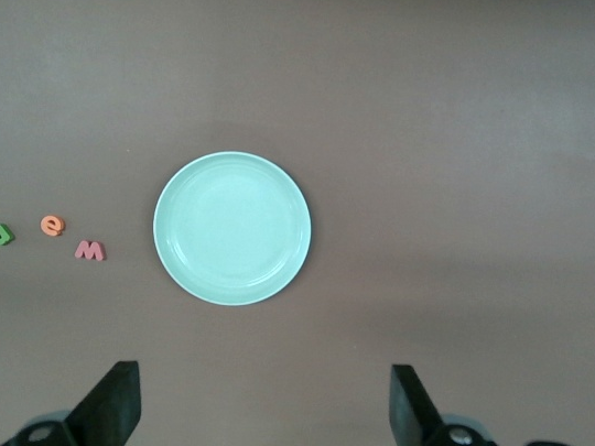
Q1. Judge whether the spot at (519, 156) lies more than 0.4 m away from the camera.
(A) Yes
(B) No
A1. (A)

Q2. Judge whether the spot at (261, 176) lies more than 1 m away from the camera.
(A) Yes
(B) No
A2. (B)

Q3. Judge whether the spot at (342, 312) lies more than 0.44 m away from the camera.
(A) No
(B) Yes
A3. (B)

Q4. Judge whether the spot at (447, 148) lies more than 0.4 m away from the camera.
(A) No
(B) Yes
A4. (B)

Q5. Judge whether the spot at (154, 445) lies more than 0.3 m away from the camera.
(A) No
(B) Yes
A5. (B)

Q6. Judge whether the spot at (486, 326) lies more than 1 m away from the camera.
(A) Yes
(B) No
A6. (B)

